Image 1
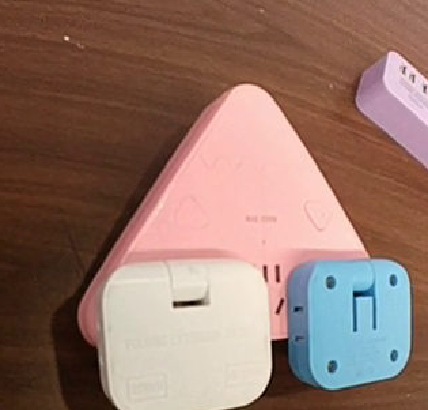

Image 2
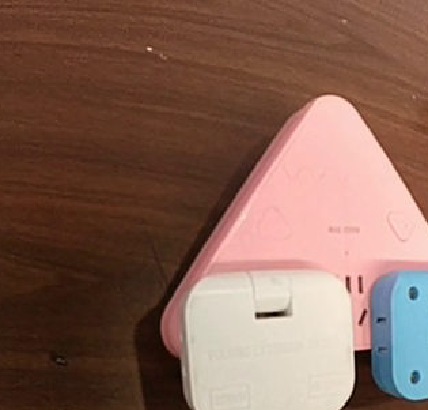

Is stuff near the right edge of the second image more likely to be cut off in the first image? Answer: no
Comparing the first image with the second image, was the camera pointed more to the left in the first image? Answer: no
